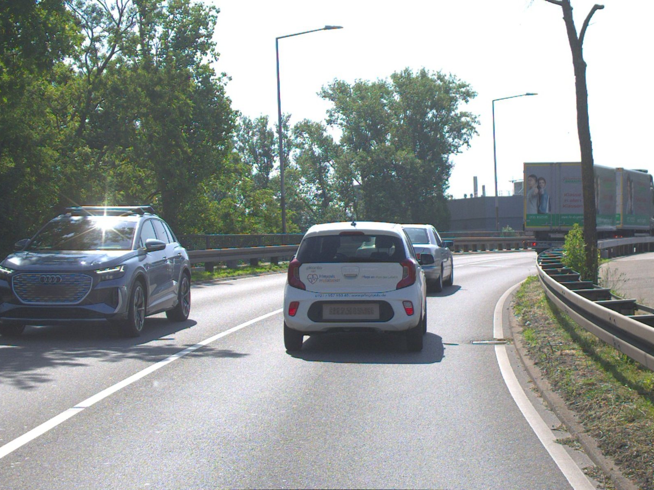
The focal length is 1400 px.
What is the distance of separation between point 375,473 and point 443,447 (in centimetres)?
111

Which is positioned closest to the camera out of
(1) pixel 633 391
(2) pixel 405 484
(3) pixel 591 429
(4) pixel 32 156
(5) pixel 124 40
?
(2) pixel 405 484

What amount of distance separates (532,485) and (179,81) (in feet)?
102

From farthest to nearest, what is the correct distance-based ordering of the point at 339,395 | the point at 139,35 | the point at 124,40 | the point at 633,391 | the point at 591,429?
the point at 139,35, the point at 124,40, the point at 339,395, the point at 633,391, the point at 591,429

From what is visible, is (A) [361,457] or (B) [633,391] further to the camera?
(B) [633,391]

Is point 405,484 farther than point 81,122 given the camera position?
No

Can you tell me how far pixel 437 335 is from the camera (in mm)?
18095

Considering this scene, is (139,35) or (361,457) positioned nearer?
(361,457)

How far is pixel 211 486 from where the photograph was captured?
8009mm

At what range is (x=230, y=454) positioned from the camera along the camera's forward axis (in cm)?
902

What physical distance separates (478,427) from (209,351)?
632 cm

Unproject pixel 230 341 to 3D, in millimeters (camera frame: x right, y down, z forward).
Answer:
(-1192, 1183, 17346)

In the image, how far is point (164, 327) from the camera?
19.1 m

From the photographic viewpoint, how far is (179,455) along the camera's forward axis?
9.00 meters

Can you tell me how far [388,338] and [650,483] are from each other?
7625mm

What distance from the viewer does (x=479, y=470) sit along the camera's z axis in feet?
28.5

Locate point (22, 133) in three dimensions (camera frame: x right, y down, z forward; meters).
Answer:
(-7.45, -2.72, 34.28)

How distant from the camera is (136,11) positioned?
40687 mm

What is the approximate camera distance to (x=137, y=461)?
8917mm

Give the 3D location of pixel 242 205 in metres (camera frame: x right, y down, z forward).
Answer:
(-3.25, -1.50, 53.66)

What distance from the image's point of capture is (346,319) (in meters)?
15.0

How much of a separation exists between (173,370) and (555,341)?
14.5ft

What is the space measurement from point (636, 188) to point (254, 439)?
52.5m
